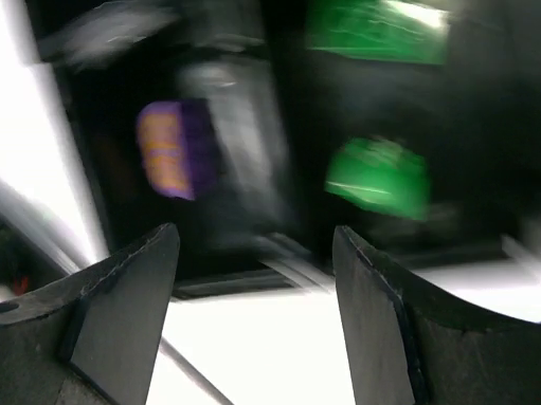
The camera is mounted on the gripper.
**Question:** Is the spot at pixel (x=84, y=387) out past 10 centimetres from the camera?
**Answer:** no

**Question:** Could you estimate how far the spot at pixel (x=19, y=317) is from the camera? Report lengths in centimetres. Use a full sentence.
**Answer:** From the viewpoint of this photo, the spot at pixel (x=19, y=317) is 6.9 centimetres away.

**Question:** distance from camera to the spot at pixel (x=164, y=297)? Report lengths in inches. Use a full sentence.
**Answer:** The depth of the spot at pixel (x=164, y=297) is 5.3 inches.

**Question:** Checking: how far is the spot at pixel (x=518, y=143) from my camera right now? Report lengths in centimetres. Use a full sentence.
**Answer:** The distance between the lens and the spot at pixel (x=518, y=143) is 21.4 centimetres.

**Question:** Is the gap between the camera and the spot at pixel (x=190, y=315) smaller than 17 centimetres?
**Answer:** no

